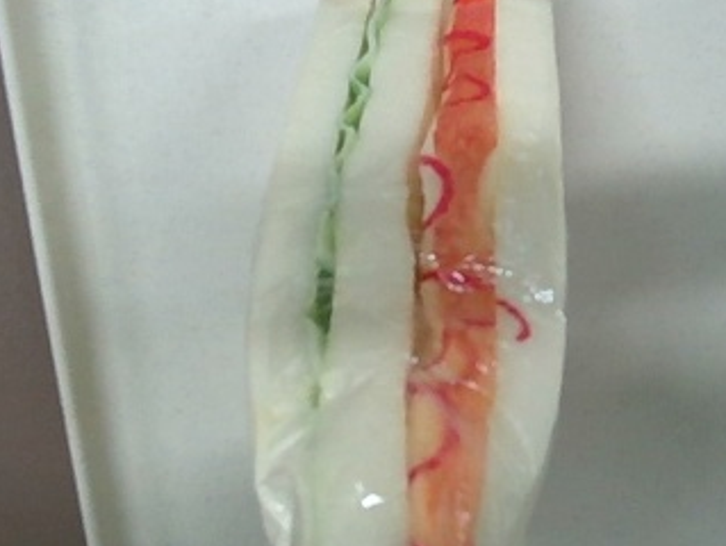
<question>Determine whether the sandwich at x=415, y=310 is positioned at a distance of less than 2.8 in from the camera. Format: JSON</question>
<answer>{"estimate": false}</answer>
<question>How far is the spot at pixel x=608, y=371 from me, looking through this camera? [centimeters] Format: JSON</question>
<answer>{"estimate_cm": 22.9}</answer>
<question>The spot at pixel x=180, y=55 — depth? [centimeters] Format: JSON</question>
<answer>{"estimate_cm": 22.6}</answer>
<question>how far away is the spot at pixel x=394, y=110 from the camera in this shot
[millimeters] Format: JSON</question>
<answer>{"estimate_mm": 141}</answer>
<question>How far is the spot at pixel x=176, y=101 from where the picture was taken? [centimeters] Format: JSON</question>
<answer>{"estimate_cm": 22.9}</answer>
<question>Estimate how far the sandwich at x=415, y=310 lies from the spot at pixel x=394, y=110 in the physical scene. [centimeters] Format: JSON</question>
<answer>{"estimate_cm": 3.7}</answer>
